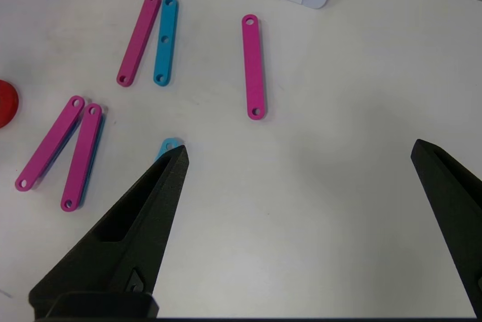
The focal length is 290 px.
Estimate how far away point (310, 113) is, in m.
0.341
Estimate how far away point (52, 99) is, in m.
0.368
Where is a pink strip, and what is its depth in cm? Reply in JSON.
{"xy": [47, 150], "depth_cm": 34.6}
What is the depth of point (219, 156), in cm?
34.0
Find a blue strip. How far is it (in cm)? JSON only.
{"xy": [168, 20], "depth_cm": 36.3}
